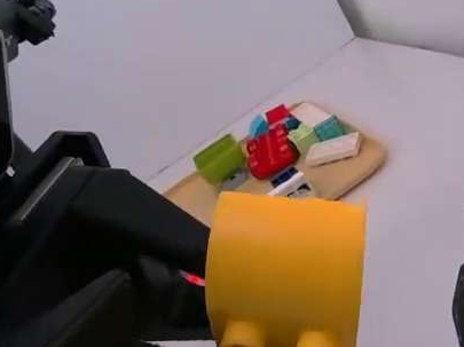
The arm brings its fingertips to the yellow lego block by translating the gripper 0.1 inches left, 0.4 inches up and 0.0 inches back.
